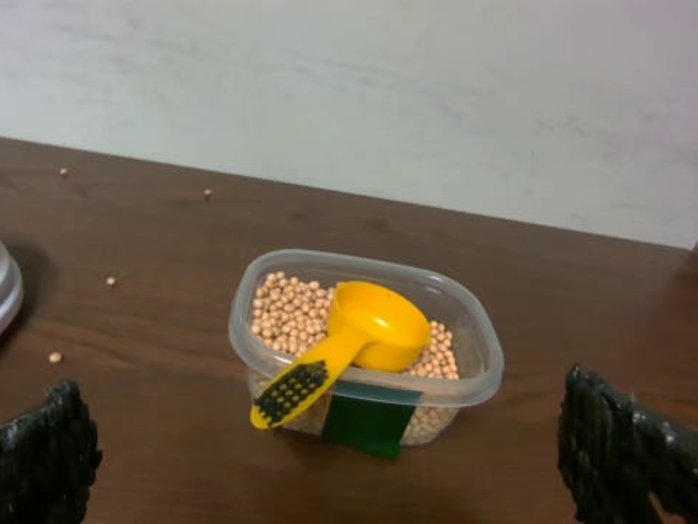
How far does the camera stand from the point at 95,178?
1.681ft

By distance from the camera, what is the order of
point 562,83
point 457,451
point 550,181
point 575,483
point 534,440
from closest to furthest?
point 575,483, point 457,451, point 534,440, point 562,83, point 550,181

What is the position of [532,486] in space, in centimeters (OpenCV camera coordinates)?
(11.1, 13.6, 29.3)

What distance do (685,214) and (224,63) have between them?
0.637 m

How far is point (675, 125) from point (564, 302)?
298 mm

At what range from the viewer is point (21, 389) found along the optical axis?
0.876ft

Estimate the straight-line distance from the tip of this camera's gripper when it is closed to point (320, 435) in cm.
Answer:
19.6

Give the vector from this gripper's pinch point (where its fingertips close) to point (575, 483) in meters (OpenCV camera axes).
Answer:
(0.051, 0.009, 0.001)

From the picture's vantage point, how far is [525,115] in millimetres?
587

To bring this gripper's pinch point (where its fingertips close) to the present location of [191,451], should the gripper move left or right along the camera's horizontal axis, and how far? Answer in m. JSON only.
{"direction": "left", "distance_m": 0.082}

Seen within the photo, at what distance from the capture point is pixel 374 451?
0.285 m

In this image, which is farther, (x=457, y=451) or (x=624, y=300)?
(x=624, y=300)

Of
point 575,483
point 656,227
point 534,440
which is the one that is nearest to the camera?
point 575,483

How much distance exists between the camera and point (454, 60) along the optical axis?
1.798 feet

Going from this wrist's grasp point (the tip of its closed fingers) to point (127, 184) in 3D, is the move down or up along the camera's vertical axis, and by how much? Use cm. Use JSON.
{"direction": "up", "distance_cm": 12.2}

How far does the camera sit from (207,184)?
0.557 meters

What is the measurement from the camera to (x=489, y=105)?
577 mm

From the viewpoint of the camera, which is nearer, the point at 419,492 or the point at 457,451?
the point at 419,492

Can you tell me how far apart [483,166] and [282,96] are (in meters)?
0.267

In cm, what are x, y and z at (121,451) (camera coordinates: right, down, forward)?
(-12.5, 10.4, 25.0)

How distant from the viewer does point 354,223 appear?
551 mm

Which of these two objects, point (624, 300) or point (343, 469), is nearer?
point (343, 469)

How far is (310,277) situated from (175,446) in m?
0.135

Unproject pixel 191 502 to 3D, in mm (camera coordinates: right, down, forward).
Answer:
(-81, 124, 237)

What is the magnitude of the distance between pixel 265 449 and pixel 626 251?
0.572 metres

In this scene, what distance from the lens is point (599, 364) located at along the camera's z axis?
0.418 meters

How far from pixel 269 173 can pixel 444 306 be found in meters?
0.346
